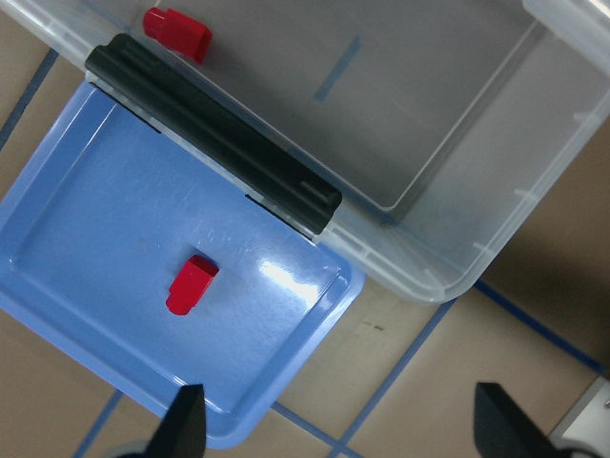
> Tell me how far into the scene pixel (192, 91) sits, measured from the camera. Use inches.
Maybe 11.0 inches.
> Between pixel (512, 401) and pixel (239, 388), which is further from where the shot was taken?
The farther one is pixel (239, 388).
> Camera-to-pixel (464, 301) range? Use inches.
Its depth is about 18.8 inches.
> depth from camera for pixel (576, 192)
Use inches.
Roughly 18.2 inches from the viewpoint.
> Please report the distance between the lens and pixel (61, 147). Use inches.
Approximately 16.9 inches.
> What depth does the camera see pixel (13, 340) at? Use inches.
Close to 18.9 inches.
